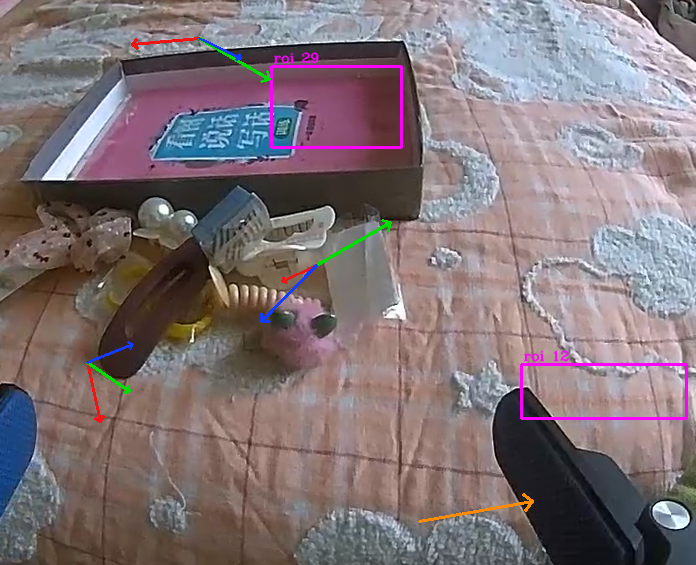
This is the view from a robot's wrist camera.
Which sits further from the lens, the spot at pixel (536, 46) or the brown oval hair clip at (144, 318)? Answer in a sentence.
The spot at pixel (536, 46) is the more distant one.

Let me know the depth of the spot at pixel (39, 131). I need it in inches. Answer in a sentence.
The depth is 19.7 in.

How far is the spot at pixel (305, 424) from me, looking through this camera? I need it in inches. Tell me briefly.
Roughly 11.3 in.

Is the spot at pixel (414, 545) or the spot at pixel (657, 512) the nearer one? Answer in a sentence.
The spot at pixel (657, 512) is closer.

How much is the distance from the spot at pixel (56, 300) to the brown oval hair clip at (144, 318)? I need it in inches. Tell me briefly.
Somewhere around 3.2 in.

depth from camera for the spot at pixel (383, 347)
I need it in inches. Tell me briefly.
Looks like 12.6 in.

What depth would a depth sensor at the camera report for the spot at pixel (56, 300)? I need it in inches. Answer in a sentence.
It's about 13.5 in away.

